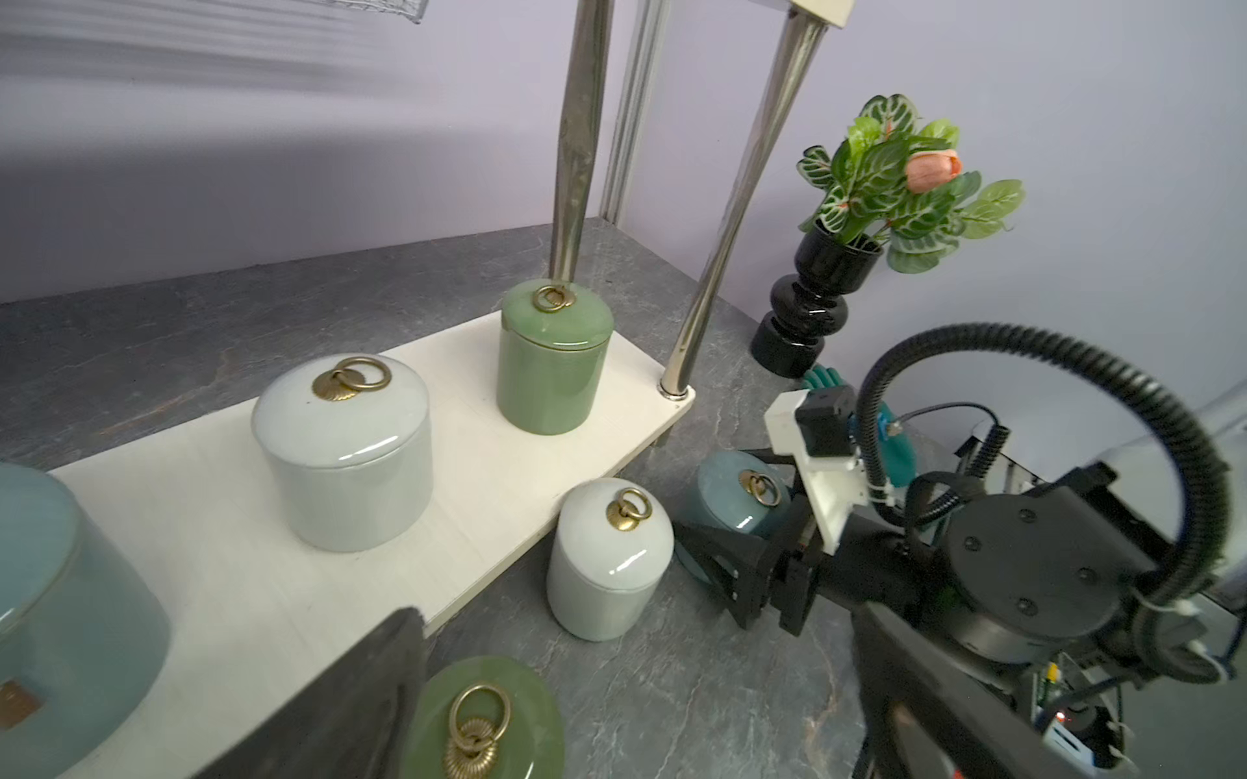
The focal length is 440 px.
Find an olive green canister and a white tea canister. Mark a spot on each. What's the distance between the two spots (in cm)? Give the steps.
Olive green canister: at (556, 320), depth ≈ 29.4 cm
White tea canister: at (340, 417), depth ≈ 20.4 cm
Offset across the image ≈ 10.2 cm
Depth offset = 29.4 - 20.4 = 9.0 cm
Distance = sqrt(offset across the image^2 + depth offset^2) = sqrt(10.2^2 + 9.0^2) = 13.6 cm
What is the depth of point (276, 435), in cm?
19.1
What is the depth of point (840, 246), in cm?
49.6
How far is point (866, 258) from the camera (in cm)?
50.3
